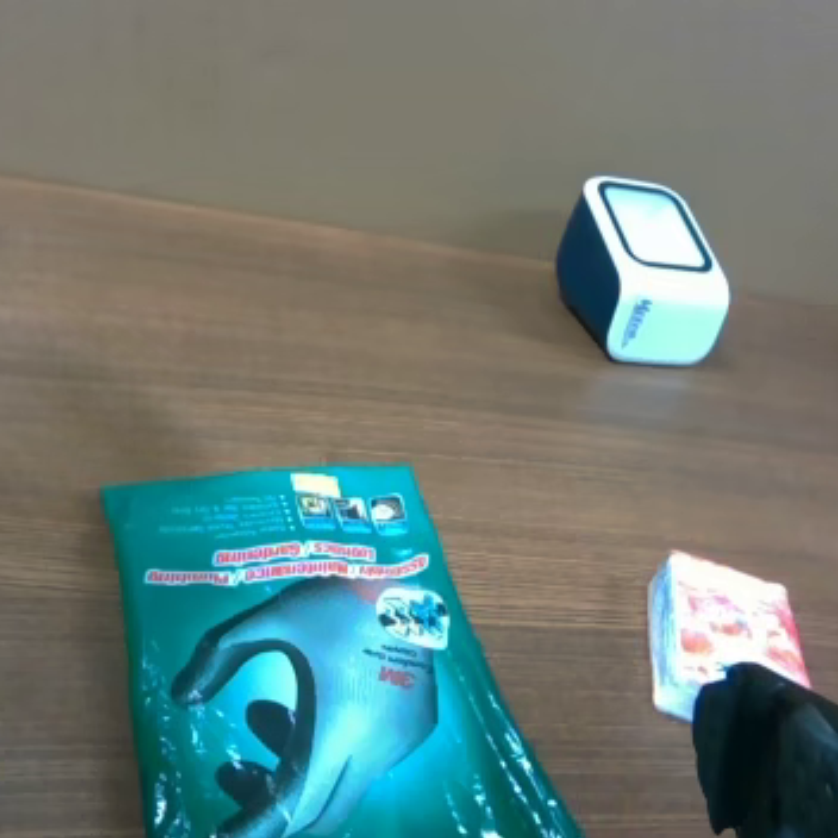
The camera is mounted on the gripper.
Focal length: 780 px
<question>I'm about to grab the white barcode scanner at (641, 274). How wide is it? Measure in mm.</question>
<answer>119 millimetres</answer>
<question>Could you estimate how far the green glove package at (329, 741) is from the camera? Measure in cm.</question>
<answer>24.4 centimetres</answer>
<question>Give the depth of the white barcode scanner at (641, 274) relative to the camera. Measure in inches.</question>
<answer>19.9 inches</answer>
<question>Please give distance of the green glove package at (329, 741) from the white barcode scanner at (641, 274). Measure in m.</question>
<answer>0.384 metres</answer>
